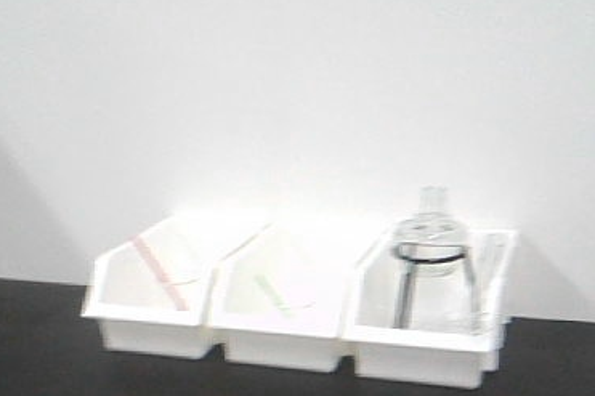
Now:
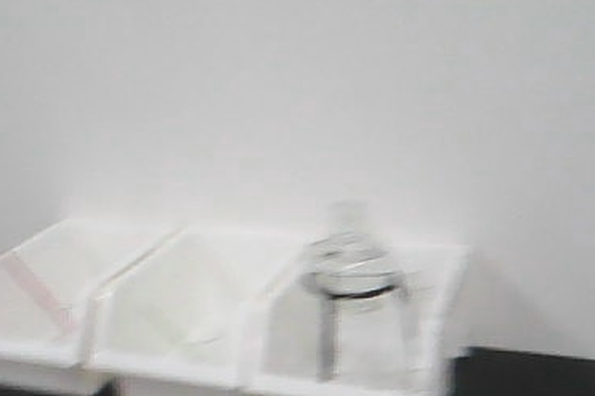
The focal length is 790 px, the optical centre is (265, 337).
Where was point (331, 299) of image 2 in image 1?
[414, 263]
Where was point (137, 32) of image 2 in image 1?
[243, 61]
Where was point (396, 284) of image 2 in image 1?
[466, 253]
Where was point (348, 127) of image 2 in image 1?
[417, 136]
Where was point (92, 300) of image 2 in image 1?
[213, 271]
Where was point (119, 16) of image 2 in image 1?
[229, 49]
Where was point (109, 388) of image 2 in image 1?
[219, 348]
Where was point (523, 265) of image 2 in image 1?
[559, 246]
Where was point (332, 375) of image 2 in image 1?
[413, 325]
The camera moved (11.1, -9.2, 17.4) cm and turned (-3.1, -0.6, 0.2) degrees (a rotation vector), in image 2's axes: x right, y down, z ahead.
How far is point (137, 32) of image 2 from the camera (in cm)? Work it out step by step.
In image 1: (243, 61)
Lens distortion: small
Without the rotation = (243, 61) rotated by (3.1, 0.6, -0.2) degrees = (250, 12)
Disparity in x = 250 - 137 = 113 px
Pixels from centre = 250 - 265 = -15 px
Depth = (focal length * move right - pixels from centre * move ahead) / disparity = (790 * 11.1 - (-15) * 17.4) / 113 = (8769 - (-261)) / 113 = 9030 / 113 = 79.9 cm
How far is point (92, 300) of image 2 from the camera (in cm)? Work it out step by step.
In image 1: (213, 271)
Lens distortion: small
Without the rotation = (213, 271) rotated by (3.1, 0.6, -0.2) degrees = (221, 228)
Disparity in x = 221 - 92 = 129 px
Pixels from centre = 221 - 265 = -44 px
Depth = (focal length * move right - pixels from centre * move ahead) / disparity = (790 * 11.1 - (-44) * 17.4) / 129 = (8769 - (-765.6)) / 129 = 9534.6 / 129 = 73.9 cm
